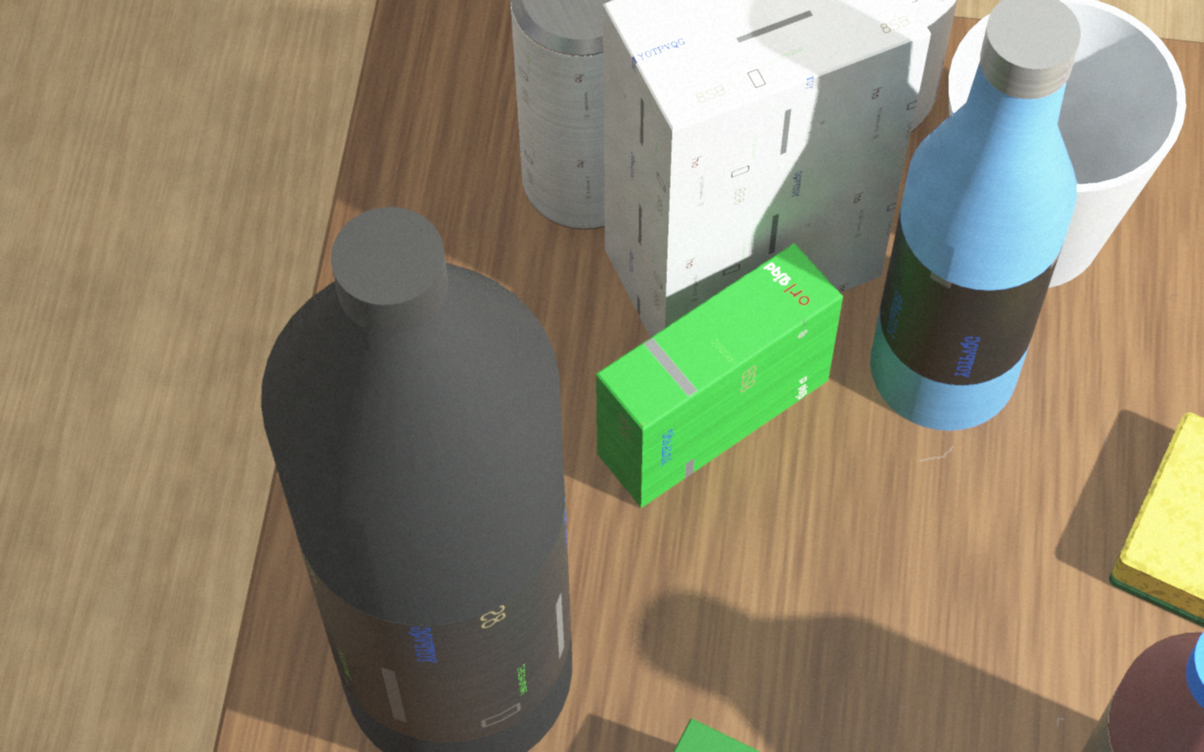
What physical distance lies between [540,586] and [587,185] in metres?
0.24

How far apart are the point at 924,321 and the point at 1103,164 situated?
0.475 ft

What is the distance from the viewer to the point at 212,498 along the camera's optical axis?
1.78m

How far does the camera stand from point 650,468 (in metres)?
0.90

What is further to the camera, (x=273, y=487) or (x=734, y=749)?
(x=273, y=487)

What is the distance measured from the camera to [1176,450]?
90.9 centimetres

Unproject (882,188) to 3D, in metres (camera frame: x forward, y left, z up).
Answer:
(0.907, -0.108, 0.072)

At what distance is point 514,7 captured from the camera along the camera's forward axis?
879 millimetres

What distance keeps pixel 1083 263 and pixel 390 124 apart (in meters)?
0.30

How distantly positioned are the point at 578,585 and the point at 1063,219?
0.24 meters

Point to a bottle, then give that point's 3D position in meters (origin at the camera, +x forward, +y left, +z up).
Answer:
(980, 228), at (0.812, -0.131, 0.051)

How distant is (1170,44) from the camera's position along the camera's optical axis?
1.03 meters

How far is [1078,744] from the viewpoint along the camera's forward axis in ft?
2.90

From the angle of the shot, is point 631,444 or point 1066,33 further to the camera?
point 631,444

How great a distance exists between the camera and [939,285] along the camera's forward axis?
2.781 feet

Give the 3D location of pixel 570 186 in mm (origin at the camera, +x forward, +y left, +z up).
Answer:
(953, 13, 77)

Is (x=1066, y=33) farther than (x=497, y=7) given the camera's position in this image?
No

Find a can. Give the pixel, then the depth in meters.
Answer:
[562,107], 0.903 meters

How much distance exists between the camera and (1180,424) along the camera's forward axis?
3.006 feet
